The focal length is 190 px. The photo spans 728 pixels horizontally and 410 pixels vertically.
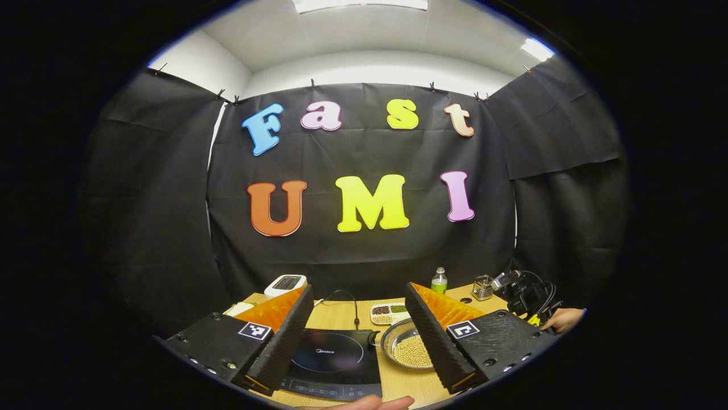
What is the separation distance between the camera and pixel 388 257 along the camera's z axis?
81.8cm

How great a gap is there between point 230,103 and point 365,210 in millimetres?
1220

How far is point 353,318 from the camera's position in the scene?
55.5cm

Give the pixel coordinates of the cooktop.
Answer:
[333, 361]

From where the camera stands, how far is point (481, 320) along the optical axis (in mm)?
61

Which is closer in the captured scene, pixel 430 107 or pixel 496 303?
pixel 496 303

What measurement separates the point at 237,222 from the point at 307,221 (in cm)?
38.4

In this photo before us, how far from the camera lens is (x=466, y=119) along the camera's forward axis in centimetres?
88.5

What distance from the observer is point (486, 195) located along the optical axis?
0.829 m

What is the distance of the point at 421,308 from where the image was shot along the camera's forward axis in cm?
9.9

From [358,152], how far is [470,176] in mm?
604

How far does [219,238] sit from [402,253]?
3.104ft

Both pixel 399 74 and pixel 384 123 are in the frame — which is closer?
pixel 384 123

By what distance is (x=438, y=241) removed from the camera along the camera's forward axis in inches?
31.80

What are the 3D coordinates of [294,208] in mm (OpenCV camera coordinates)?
(-318, 3, 823)

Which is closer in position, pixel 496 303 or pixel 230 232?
pixel 496 303

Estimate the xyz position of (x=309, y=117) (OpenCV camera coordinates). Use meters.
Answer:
(-0.283, -0.562, 0.845)

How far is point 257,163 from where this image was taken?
2.672 ft
